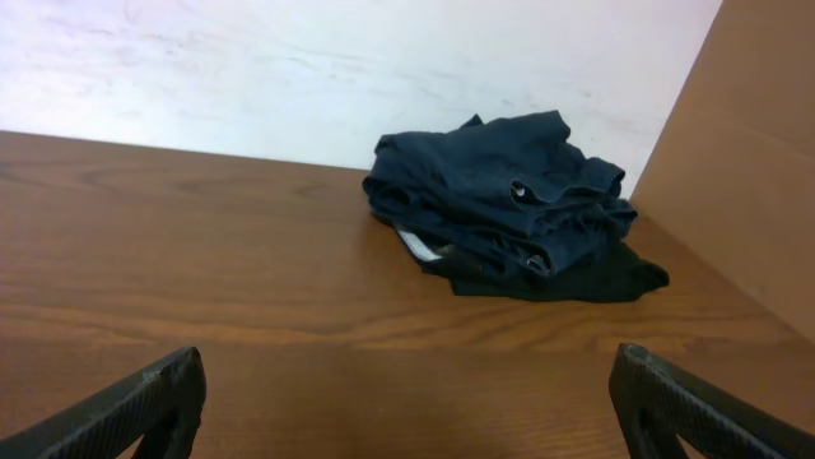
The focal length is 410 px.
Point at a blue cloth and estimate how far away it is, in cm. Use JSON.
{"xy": [488, 186], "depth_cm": 39.8}
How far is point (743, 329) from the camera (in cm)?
44.9
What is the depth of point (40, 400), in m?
0.245
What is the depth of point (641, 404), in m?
0.080
